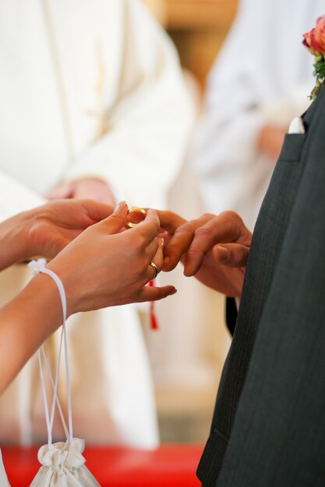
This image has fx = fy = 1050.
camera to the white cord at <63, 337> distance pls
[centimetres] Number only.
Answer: 100.9
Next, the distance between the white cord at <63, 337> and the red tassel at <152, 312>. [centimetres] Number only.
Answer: 11.4
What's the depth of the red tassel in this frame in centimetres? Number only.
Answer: 108.3
